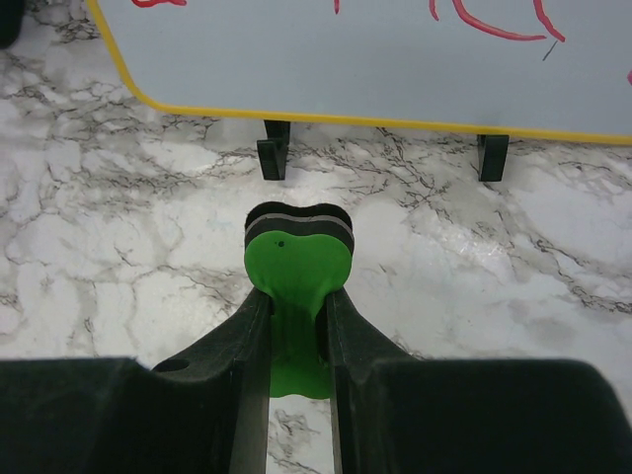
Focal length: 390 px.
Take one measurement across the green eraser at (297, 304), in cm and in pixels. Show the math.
Physical size ≈ 7.1 cm
Edges: (295, 394), (300, 207)
Size in the image = sqrt((300 - 295)^2 + (394 - 207)^2) = 187 px
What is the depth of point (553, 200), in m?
0.256
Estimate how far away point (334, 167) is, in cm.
29.5
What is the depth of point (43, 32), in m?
0.376
